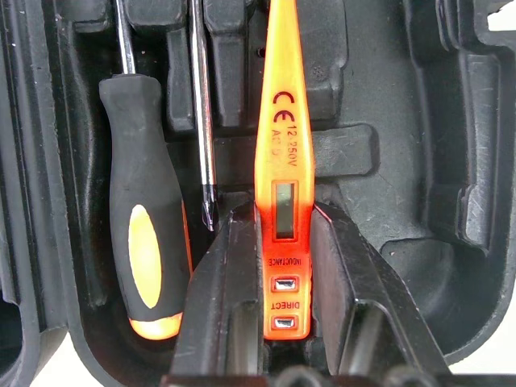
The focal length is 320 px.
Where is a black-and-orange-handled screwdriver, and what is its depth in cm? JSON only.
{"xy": [145, 234], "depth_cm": 9.6}
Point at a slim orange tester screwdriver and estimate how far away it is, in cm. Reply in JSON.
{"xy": [281, 161], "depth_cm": 8.8}
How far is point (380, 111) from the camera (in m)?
0.115
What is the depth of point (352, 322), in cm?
6.0
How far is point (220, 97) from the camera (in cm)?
10.1
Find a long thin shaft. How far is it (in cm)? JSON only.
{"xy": [202, 104], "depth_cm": 9.8}
